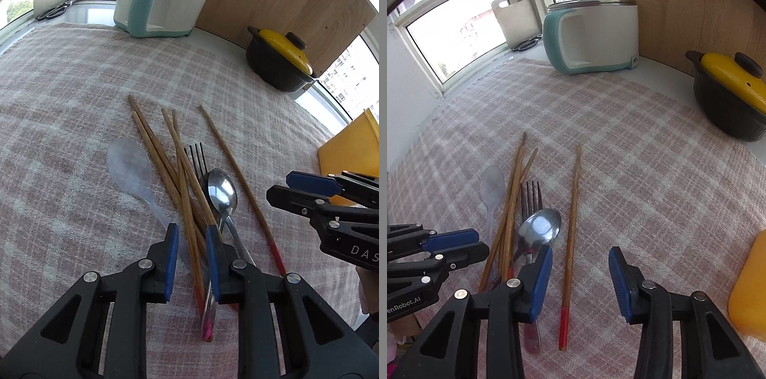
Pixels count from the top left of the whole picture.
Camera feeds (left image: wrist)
Prompt: the depth at the bundled chopsticks at (178, 180) (m)? Return JSON.
Response: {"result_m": 0.158}

Prompt: Which one is more distant from the lens: the fork at (198, 159) or the surface at (274, 114)? Return JSON.
Response: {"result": "surface at (274, 114)"}

Prompt: distance the bundled chopsticks at (178, 180) and the fork at (198, 159)
I need it in m. Return JSON.
Response: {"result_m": 0.032}

Prompt: If I'm looking through this camera, how far away is the surface at (50, 192) (m)? Return JSON.
Response: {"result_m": 0.118}

Prompt: Need to know the nearer one: the surface at (56, 112) or the surface at (221, 279). Return JSON.
Response: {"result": "surface at (221, 279)"}

Prompt: Is distance camera to the surface at (223, 204) smaller than 0.12m? Return JSON.
Response: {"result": false}

